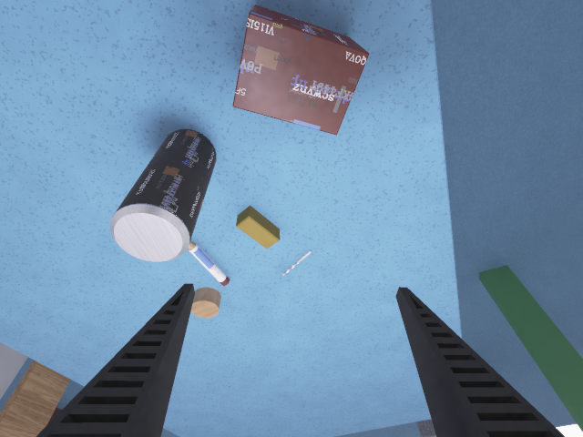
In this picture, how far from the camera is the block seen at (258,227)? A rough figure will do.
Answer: 35 cm
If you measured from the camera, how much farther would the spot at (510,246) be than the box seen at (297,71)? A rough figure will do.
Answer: 139 cm
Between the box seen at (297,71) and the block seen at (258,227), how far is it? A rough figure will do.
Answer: 19 cm
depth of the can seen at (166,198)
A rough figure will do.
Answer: 21 cm
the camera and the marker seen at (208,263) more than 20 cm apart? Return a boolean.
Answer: true
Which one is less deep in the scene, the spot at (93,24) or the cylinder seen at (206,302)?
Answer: the spot at (93,24)
